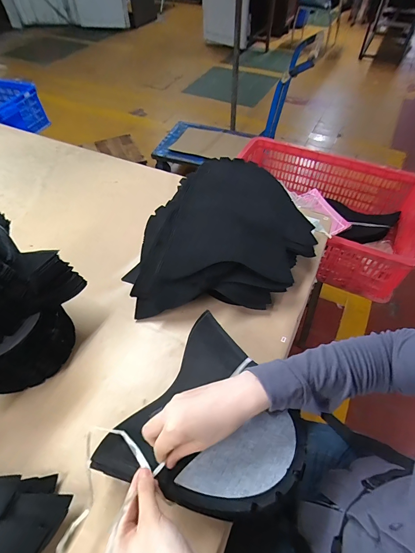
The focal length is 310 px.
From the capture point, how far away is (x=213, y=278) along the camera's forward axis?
1.866 ft

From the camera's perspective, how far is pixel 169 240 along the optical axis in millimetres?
562

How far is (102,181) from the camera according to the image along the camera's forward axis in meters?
0.84

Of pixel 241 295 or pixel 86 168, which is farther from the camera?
pixel 86 168

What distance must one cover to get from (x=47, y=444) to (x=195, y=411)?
292 millimetres

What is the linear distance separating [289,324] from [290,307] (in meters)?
0.03

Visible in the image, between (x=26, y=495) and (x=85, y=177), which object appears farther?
(x=85, y=177)

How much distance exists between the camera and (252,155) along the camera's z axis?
1183mm

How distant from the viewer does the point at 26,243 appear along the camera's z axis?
2.375 ft

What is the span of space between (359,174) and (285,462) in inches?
39.66

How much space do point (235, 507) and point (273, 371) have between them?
156 mm

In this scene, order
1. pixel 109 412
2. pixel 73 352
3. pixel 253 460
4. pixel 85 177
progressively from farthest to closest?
pixel 85 177 > pixel 73 352 > pixel 109 412 > pixel 253 460

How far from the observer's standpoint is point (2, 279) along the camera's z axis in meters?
0.40

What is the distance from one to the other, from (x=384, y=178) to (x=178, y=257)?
852 mm

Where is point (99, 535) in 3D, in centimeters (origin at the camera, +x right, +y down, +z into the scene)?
(-14.3, 34.4, 40.6)

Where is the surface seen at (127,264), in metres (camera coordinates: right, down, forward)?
(-0.177, -0.027, 0.679)

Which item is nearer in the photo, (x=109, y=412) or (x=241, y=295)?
(x=109, y=412)

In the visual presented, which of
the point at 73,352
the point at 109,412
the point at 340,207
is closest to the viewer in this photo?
the point at 109,412

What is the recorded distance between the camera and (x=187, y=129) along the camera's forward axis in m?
2.19

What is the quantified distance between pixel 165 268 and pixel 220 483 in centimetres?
33.8

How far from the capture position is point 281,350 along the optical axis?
0.55m

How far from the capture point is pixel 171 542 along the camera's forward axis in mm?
300

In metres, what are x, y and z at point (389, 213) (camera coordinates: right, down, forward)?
(0.653, -0.225, 1.096)
